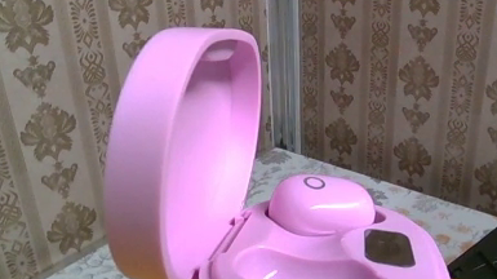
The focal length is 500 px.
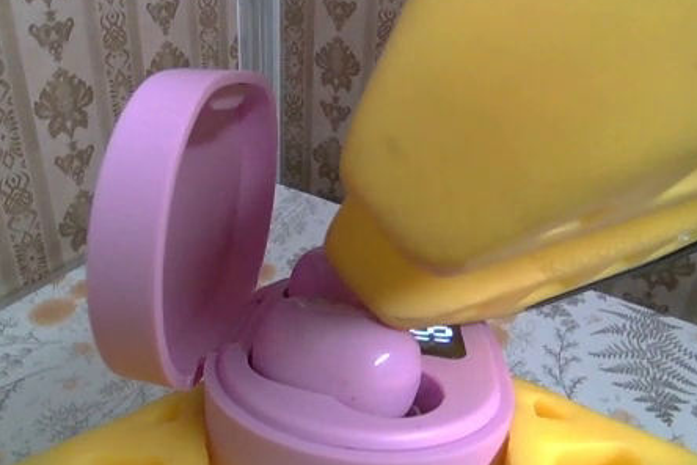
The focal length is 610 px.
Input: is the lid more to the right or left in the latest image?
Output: Left.
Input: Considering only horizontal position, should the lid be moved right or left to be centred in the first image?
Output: Right.
